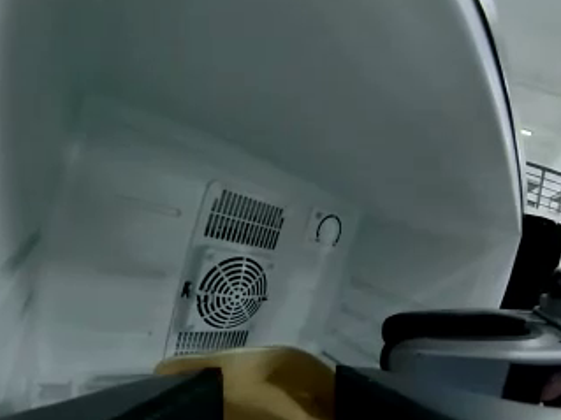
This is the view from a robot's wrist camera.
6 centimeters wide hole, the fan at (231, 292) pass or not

No.

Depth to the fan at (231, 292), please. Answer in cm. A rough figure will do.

26

